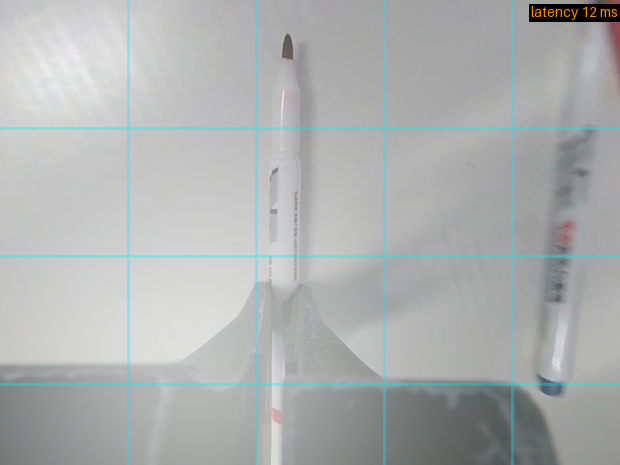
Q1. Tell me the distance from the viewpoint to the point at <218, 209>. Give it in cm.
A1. 14.2 centimetres

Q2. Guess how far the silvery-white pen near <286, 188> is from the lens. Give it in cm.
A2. 13.3 centimetres

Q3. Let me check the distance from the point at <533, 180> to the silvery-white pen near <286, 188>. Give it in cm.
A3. 8.2 centimetres

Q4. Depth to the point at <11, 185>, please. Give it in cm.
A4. 14.0 centimetres

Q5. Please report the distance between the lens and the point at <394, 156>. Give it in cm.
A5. 13.7 centimetres

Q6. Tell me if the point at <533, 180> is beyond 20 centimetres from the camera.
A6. No

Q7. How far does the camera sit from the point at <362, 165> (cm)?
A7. 13.8 centimetres

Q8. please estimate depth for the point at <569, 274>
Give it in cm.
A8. 14.7 centimetres

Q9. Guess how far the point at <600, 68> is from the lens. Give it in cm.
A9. 13.0 centimetres

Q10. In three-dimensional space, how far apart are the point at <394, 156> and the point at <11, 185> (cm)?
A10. 12.9 centimetres

